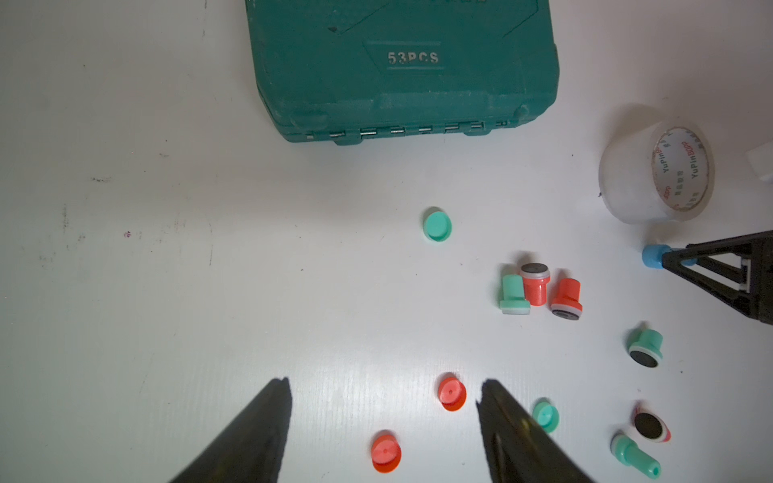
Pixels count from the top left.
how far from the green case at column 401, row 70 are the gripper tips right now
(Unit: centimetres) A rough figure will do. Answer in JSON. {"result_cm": 20}
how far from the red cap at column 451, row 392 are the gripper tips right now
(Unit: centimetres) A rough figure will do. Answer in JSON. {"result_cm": 19}
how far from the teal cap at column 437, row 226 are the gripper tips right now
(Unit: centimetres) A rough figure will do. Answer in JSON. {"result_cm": 18}
